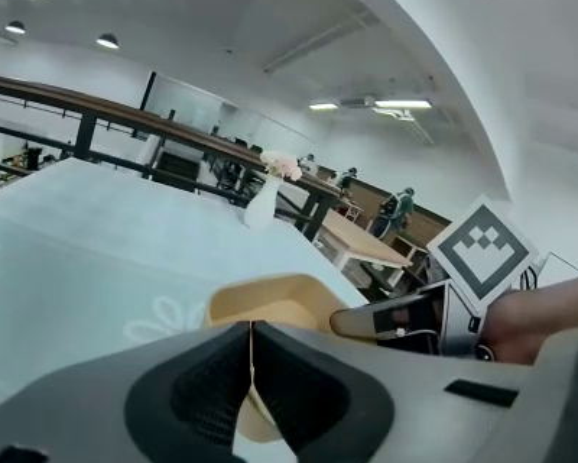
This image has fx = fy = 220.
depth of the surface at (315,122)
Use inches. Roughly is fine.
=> Roughly 255 in from the viewpoint.
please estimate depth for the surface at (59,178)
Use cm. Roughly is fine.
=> About 40 cm from the camera.
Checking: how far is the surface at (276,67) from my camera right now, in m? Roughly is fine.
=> 4.76 m from the camera.
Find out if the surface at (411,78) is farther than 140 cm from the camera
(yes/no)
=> yes
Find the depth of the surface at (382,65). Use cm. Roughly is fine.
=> Its depth is about 331 cm.
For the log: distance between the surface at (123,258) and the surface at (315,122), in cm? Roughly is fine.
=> It comes to 717 cm.
